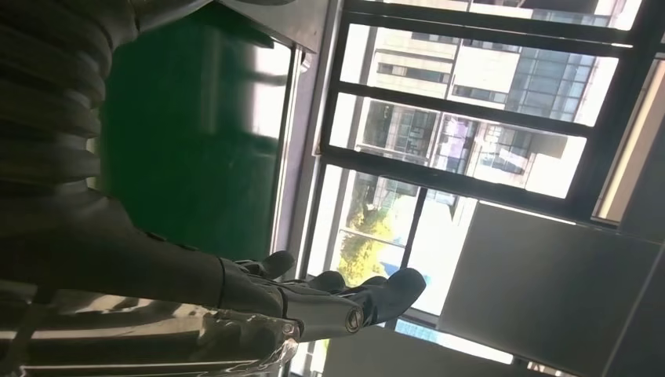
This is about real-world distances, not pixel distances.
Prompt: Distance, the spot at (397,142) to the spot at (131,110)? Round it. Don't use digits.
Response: eight feet

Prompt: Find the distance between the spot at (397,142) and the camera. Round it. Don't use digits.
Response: nine feet

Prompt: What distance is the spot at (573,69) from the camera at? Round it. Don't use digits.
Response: eight feet

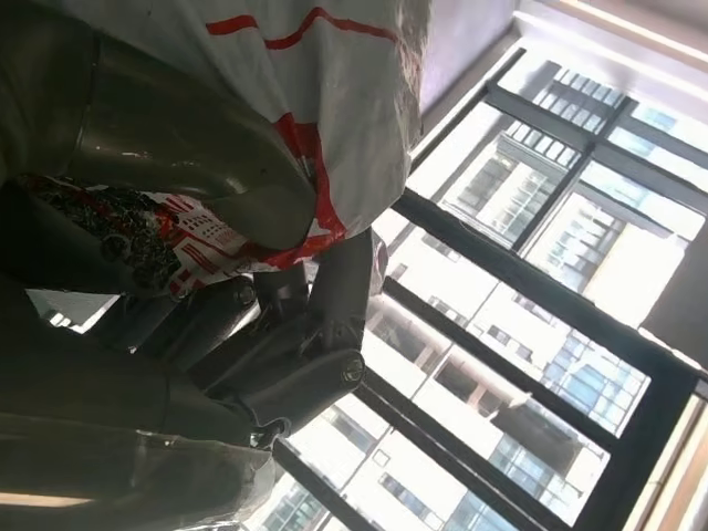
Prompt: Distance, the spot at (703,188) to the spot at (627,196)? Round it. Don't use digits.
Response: one foot

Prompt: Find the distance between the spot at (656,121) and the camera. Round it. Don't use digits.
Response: nine feet

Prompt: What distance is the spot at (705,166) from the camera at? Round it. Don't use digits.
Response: eight feet

